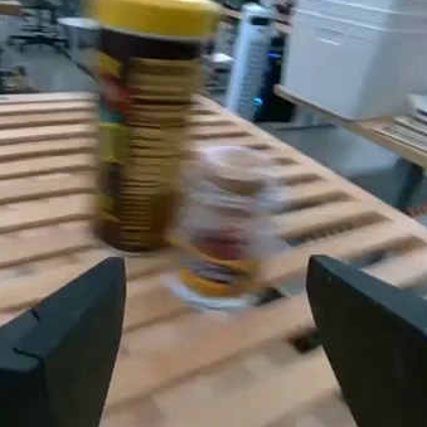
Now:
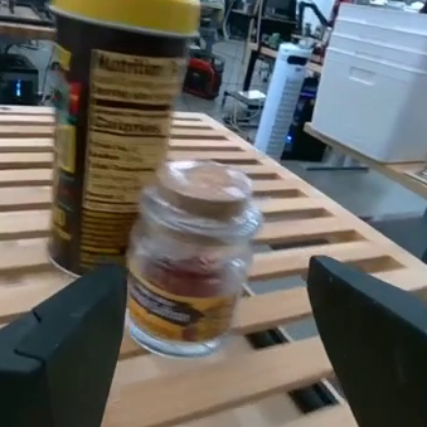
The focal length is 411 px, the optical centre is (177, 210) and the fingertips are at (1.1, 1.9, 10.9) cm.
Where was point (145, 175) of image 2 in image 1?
[177, 160]
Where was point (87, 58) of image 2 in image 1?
[128, 65]
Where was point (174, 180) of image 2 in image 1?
[215, 166]
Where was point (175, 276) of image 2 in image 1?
[219, 244]
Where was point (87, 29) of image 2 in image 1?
[130, 41]
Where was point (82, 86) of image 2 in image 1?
[124, 89]
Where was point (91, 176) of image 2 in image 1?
[133, 166]
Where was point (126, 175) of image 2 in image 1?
[162, 162]
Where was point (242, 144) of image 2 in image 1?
[233, 118]
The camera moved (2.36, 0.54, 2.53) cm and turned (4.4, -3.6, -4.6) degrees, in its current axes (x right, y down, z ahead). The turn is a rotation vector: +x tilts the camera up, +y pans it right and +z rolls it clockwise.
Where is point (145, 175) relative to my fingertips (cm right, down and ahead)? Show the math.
In image 1: (177, 160)
Lens distortion: small
Without the rotation = (177, 160) rotated by (-4.4, 3.6, 4.6) degrees = (205, 193)
Disparity in x = 205 − 145 = 60 px
Pixels from centre = 205 − 177 = 28 px
Depth = (focal length × move right − pixels from centre × move ahead) / disparity = (411 × 2.36 − 28 × 2.53) / 60 = (969.96 − 70.84) / 60 = 899.12 / 60 = 15.0 cm
Right of the camera = (x − centre x) × depth / focal length = (145 − 177) × 15.0 / 411 = -1.2 cm
Down from the camera = (y − centre y) × depth / focal length = (175 − 210) × 15.0 / 411 = -1.3 cm
From the fingertips = (right, down, depth) − fingertips = (-1.2, -1.3, 15.0) − (1.1, 1.9, 10.9) = (-2.3, -3.2, 4.1) cm
Between the fingers? no
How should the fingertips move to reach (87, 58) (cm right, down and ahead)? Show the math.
In image 1: (128, 65)
Lens distortion: small
Without the rotation = (128, 65) rotated by (-4.4, 3.6, 4.6) degrees = (165, 98)
Disparity in x = 165 − 87 = 78 px
Pixels from centre = 165 − 177 = -12 px
Depth = (focal length × move right − pixels from centre × move ahead) / disparity = (411 × 2.36 − (-12) × 2.53) / 78 = (969.96 − (-30.36)) / 78 = 1000.32 / 78 = 12.8 cm
Right of the camera = (x − centre x) × depth / focal length = (87 − 177) × 12.8 / 411 = -2.8 cm
Down from the camera = (y − centre y) × depth / focal length = (58 − 210) × 12.8 / 411 = -4.7 cm
From the fingertips = (right, down, depth) − fingertips = (-2.8, -4.7, 12.8) − (1.1, 1.9, 10.9) = (-3.9, -6.6, 1.9) cm
Between the fingers? no
